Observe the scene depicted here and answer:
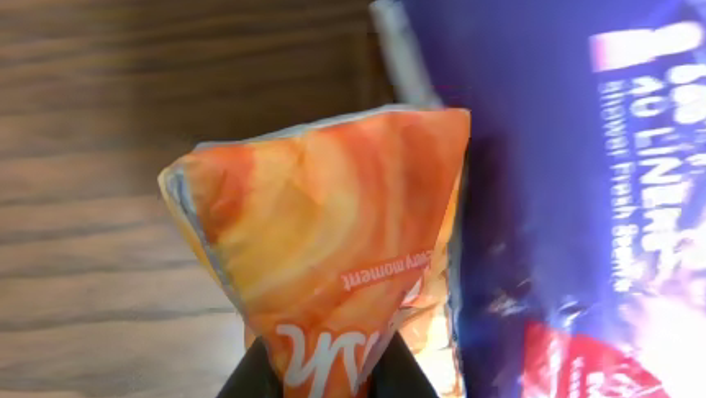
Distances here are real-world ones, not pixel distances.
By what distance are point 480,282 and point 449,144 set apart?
0.026 m

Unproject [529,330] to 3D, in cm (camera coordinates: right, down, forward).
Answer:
(2.9, 2.2, 9.1)

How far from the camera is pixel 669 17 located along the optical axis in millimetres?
85

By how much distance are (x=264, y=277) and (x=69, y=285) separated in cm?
9.1

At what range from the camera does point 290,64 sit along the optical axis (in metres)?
0.135

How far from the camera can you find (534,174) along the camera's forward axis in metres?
0.087

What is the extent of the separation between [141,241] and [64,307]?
0.091 feet

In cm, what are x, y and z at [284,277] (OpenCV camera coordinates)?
(-1.0, 1.1, 7.4)

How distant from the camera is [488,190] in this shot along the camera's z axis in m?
0.091

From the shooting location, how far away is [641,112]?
0.280ft

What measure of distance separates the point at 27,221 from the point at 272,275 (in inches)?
3.71

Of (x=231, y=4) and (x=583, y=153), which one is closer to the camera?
(x=583, y=153)

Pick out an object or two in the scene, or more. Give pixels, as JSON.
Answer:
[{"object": "orange snack packet", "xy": [331, 236]}]

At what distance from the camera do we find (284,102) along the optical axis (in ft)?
0.447

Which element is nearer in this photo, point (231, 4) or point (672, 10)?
point (672, 10)

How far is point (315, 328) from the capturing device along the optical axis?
7.3 cm

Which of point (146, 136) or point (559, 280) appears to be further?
point (146, 136)

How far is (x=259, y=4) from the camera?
5.13 inches
